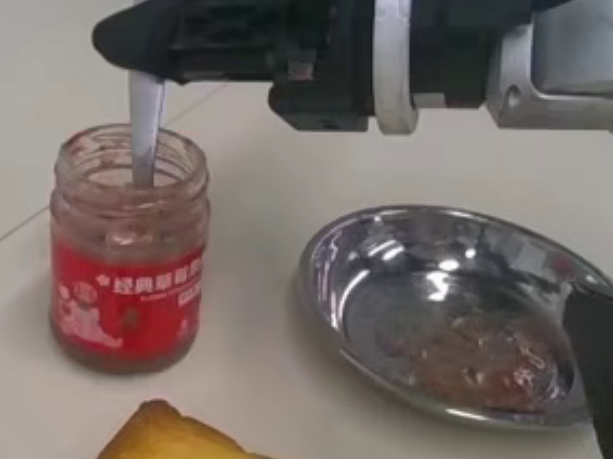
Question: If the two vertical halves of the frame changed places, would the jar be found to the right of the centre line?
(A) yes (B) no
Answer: A

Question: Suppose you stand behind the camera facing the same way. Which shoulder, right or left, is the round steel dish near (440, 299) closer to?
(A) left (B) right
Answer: B

